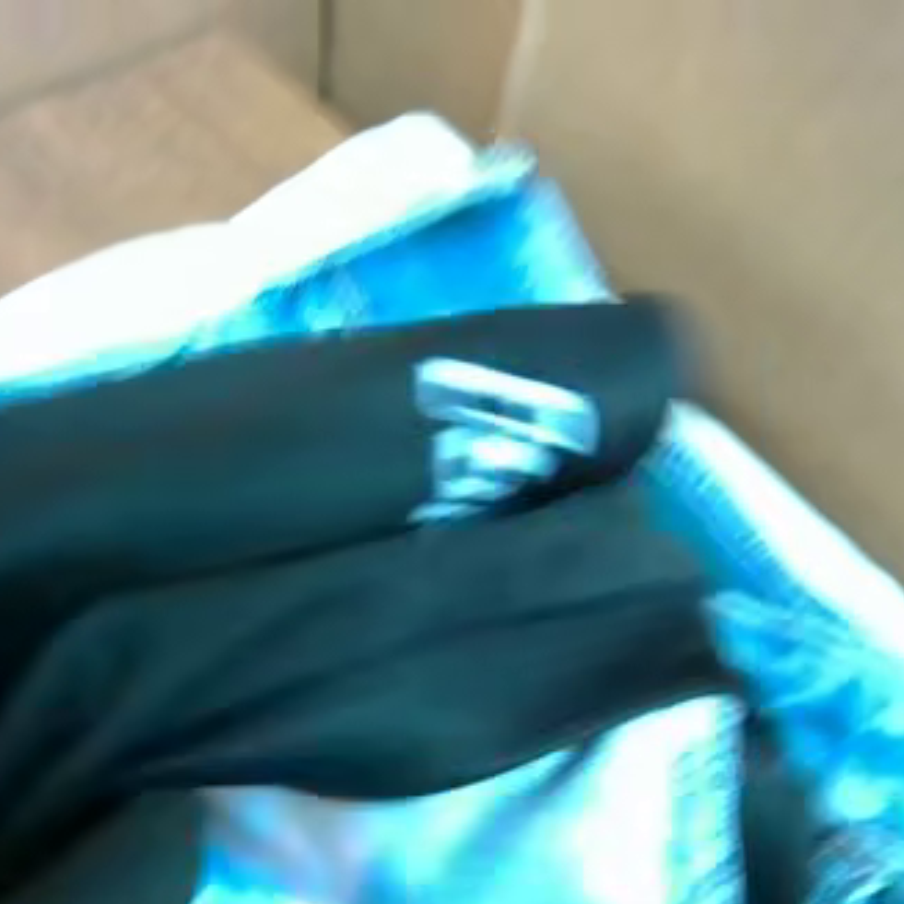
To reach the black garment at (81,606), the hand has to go left.
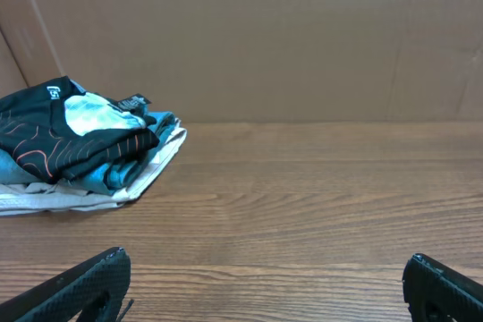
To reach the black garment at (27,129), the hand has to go left.
